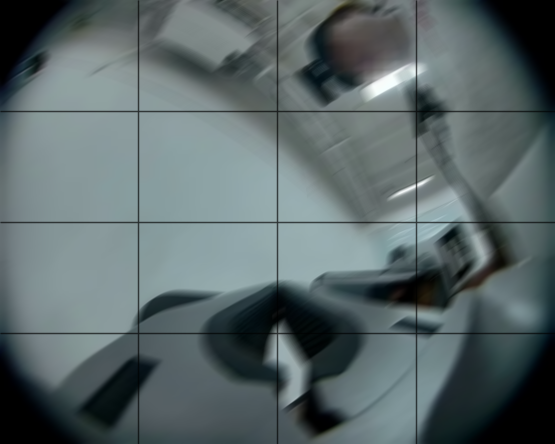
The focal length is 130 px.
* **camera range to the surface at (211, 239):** 57 cm
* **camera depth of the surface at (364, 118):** 139 cm
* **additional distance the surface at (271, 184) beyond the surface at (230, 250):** 44 cm
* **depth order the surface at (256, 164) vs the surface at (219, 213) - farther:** The surface at (256, 164)
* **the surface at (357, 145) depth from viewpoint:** 252 cm
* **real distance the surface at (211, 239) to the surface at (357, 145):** 345 cm
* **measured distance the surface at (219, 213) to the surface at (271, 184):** 55 cm
